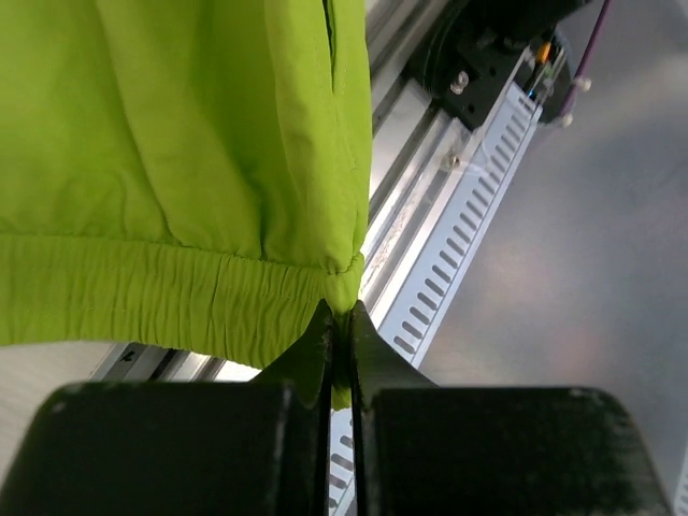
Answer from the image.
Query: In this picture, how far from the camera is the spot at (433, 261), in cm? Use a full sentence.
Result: The image puts the spot at (433, 261) at a depth of 28.2 centimeters.
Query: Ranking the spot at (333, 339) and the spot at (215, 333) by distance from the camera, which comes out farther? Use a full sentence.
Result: From the camera's viewpoint, the farther of the spot at (333, 339) and the spot at (215, 333) is the spot at (215, 333).
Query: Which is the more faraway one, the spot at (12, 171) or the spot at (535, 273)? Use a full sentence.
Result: Between the spot at (12, 171) and the spot at (535, 273), the object deeper in the scene is the spot at (535, 273).
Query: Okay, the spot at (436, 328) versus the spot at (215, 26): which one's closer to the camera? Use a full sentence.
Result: Weighing the spot at (436, 328) against the spot at (215, 26) for camera distance, the nearer is the spot at (215, 26).
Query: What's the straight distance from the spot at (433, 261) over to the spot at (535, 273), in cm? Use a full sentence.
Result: The Euclidean distance from the spot at (433, 261) to the spot at (535, 273) measures 10.4 centimeters.
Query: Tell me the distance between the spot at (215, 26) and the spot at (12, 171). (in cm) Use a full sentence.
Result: The vector from the spot at (215, 26) to the spot at (12, 171) has a length of 10.5 centimeters.
